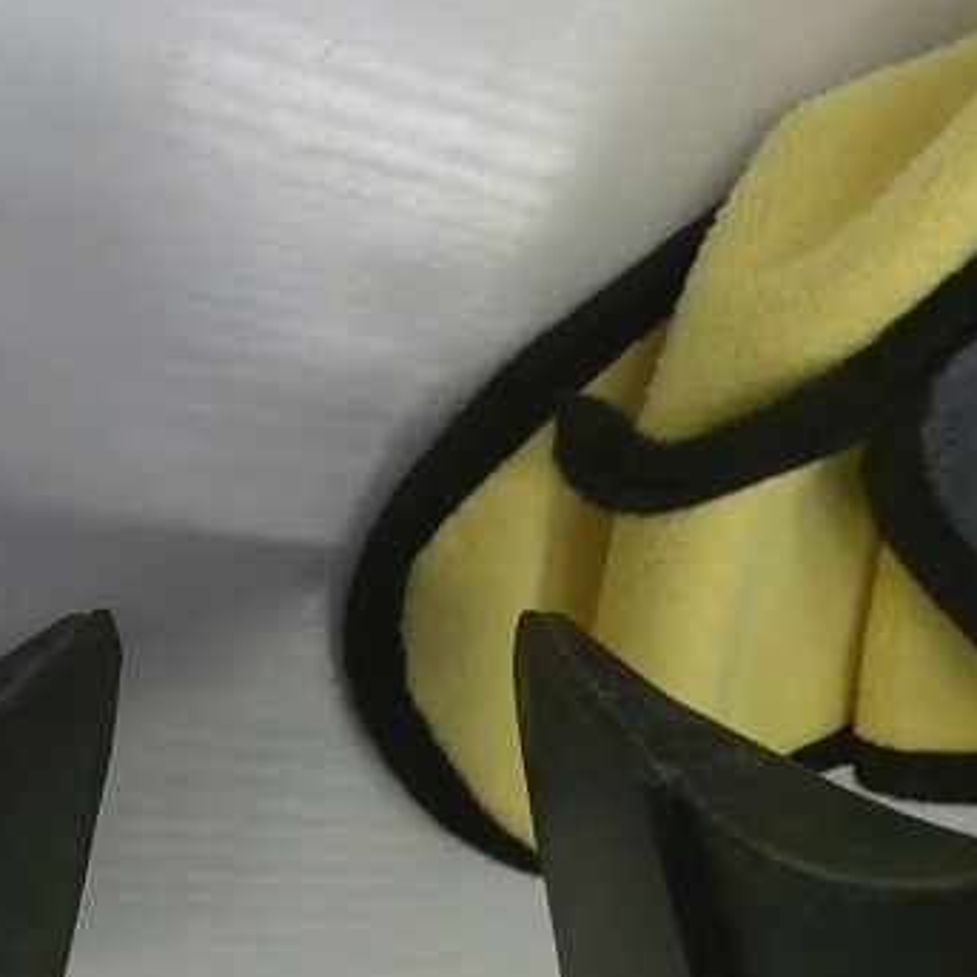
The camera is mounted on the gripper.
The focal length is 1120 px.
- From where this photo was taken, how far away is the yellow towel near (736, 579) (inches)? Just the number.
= 6.4
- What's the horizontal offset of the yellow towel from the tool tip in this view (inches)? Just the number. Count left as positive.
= -2.4
